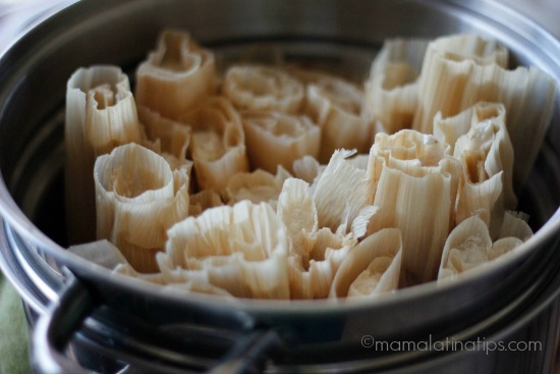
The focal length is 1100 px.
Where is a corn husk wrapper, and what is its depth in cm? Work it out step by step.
Location: (93, 137)
Endpoints: (72, 243), (107, 65)
Span in pixels = √((107 − 72)² + (243 − 65)²) = 181 px
Actual span ≈ 11.5 cm
Depth = focal length × actual span / span in pixels = 1100 × 11.5 / 181 = 69.9 cm
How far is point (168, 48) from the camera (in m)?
0.805
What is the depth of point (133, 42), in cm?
81.4
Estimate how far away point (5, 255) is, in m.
0.633
